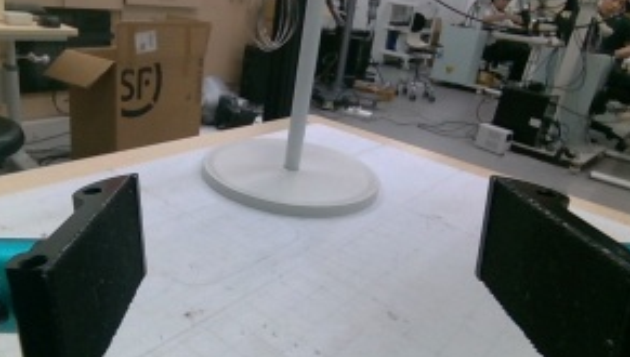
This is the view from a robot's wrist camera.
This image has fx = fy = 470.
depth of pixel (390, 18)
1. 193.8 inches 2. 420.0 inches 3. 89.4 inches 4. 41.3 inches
1
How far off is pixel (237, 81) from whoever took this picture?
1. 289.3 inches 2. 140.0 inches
2
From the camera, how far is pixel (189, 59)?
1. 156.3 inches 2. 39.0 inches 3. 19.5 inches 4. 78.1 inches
4
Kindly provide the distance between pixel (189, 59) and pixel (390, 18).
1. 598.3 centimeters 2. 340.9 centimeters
2
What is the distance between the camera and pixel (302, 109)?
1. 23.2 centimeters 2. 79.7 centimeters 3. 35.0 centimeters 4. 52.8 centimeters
4
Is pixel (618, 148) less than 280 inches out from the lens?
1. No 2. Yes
2
